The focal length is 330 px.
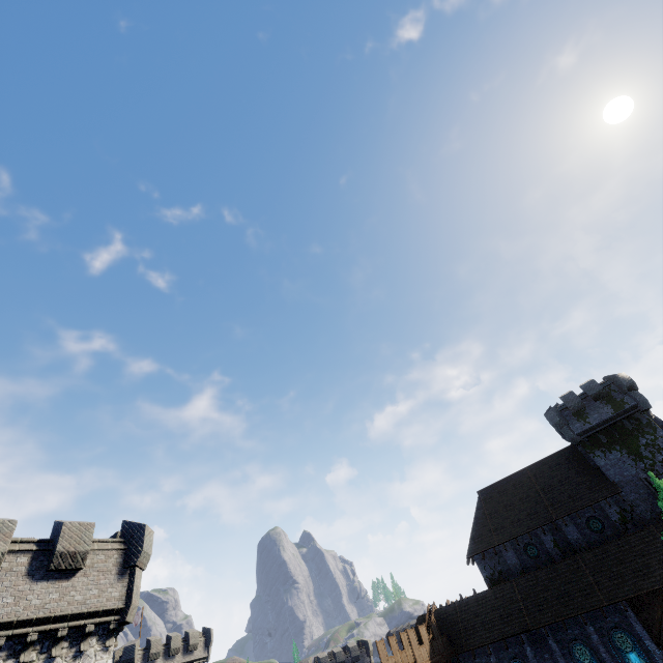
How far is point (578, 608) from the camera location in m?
25.4

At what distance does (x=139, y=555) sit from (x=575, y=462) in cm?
3799

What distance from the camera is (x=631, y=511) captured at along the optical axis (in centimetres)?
2811

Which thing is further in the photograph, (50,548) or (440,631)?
(440,631)

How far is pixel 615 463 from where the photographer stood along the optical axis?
29953 millimetres

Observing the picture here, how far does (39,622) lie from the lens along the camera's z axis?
1314 cm

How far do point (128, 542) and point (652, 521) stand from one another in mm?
38283

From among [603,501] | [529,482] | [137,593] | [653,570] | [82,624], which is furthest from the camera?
[529,482]

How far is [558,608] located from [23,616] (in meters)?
34.5

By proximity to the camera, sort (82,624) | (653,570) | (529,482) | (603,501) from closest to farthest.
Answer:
(82,624) < (653,570) < (603,501) < (529,482)

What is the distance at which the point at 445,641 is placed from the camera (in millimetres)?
28703

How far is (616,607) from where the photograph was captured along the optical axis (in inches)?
963

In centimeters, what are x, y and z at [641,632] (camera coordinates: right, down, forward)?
(2154, 2089, 2302)

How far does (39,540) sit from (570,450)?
42798 millimetres

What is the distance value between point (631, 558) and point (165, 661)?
50.9 m

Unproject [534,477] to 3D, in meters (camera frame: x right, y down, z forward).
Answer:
(21.48, 15.44, 35.16)

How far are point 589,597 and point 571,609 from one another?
67.7 inches

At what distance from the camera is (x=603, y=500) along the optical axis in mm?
29312

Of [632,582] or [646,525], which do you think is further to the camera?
[646,525]

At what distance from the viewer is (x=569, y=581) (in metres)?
27.0

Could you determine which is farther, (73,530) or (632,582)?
(632,582)

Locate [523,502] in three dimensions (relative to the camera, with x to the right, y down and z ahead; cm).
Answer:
(1960, 1749, 3381)

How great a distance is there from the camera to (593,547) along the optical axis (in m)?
28.6
